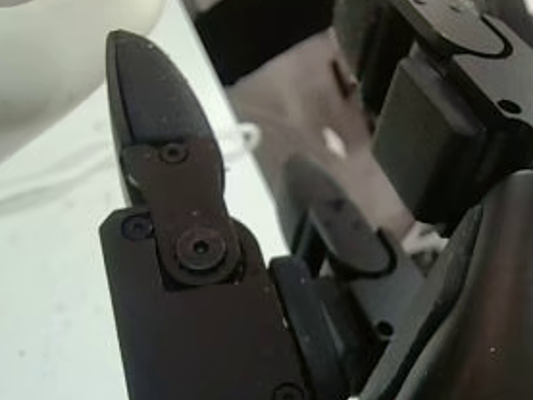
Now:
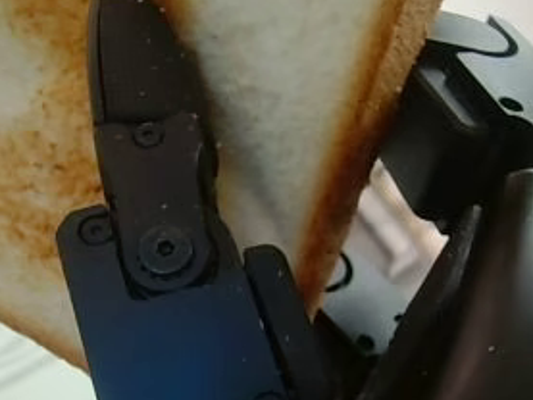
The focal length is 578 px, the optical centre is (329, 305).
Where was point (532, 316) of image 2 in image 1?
on the gripper
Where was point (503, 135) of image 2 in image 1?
on the gripper
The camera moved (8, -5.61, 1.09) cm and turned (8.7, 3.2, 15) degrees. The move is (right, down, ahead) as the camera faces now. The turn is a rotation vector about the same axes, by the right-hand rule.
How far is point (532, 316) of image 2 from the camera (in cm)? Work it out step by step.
Same point in image 1: it moves with the camera, so can't triangulate
Estimated depth ≈ 6.4 cm
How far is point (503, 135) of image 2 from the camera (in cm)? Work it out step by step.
Same point in image 1: it moves with the camera, so can't triangulate
Estimated depth ≈ 9.4 cm
